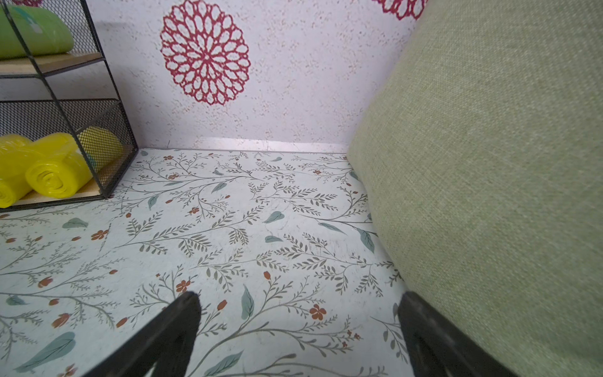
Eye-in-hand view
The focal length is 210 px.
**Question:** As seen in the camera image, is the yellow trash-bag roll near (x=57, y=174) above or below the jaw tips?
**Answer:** Above

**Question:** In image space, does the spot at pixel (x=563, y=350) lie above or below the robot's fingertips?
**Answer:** Below

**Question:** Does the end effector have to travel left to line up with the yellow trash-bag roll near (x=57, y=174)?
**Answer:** Yes

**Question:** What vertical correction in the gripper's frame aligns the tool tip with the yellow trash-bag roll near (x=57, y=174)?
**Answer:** Down by 2.5 cm

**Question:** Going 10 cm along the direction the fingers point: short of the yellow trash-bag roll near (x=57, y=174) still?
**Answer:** Yes

